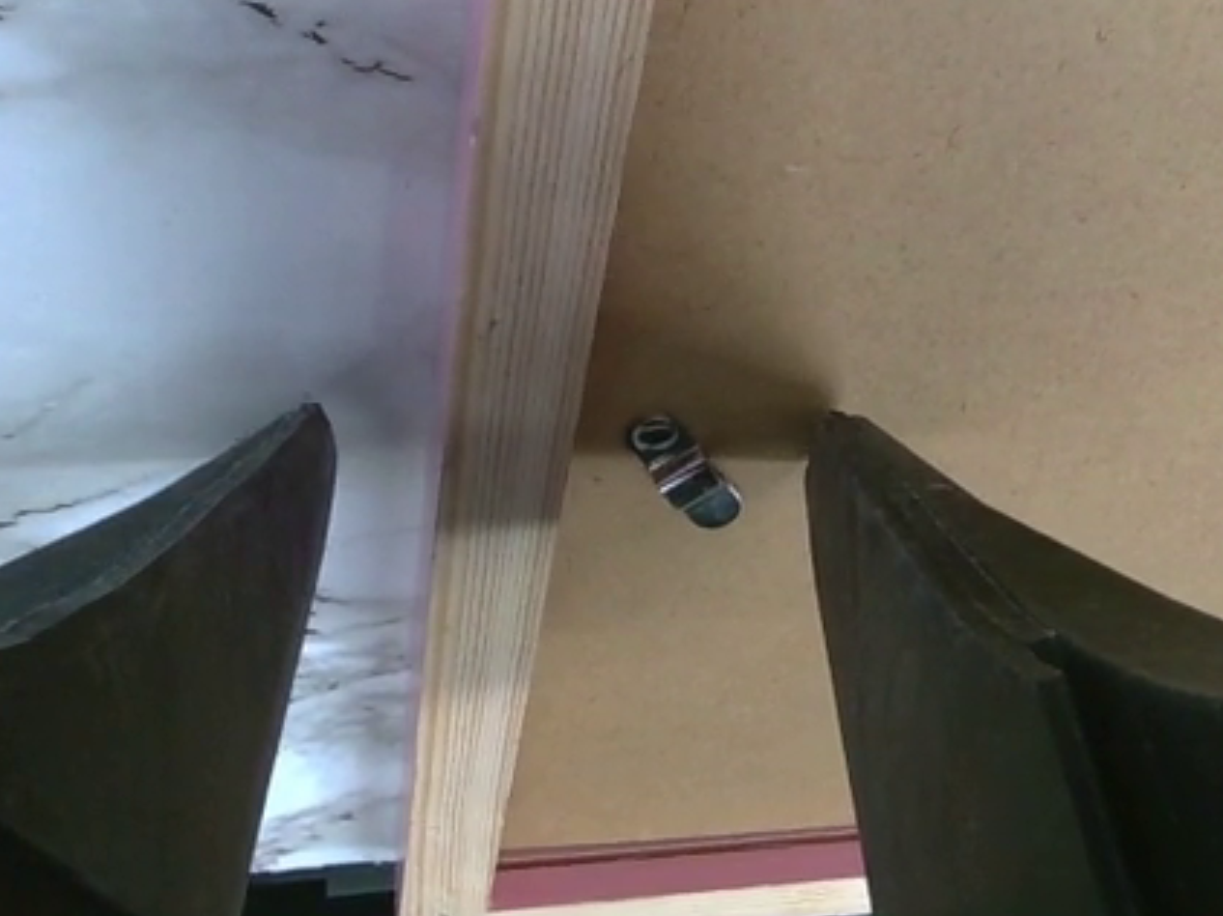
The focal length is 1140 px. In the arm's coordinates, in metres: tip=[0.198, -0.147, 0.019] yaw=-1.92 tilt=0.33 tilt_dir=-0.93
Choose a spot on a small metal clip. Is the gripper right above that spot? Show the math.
Small metal clip: pixel (691, 482)
Going straight down, the gripper lands at: (576, 443)
Error right in the image ≈ 0.014 m
Error up in the image ≈ -0.007 m
Image right, in the arm's axes = (cos(yaw), sin(yaw)) = (cos(-1.92), sin(-1.92)) = (-0.342, -0.940)
Image up, in the arm's axes = (-sin(yaw), cos(yaw)) = (0.940, -0.342)
Move = error right × image right + error up × image up = 0.014 × (-0.342, -0.940) + (-0.007) × (0.940, -0.342) = (-0.011, -0.011) m
Target = tip + move = (0.198, -0.147) + (-0.011, -0.011) = (0.187, -0.158) m
Distance to move = √((-0.011)² + (-0.011)²) = 0.016 m
Lined up (within 0.02 m)? 0.016 < 0.02, so yes
